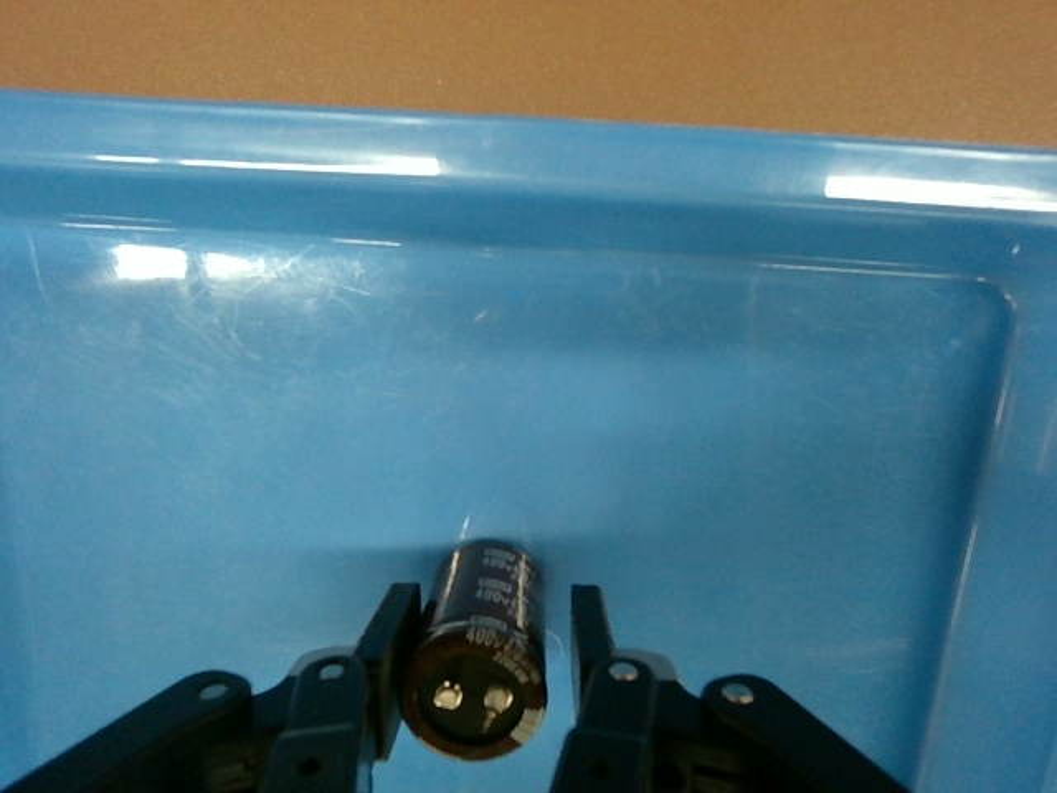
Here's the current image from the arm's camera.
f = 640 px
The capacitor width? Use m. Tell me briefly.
It's about 0.03 meters across.

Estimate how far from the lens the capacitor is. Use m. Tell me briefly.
Looks like 0.13 meters.

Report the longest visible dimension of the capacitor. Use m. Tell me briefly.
Roughly 0.05 meters.

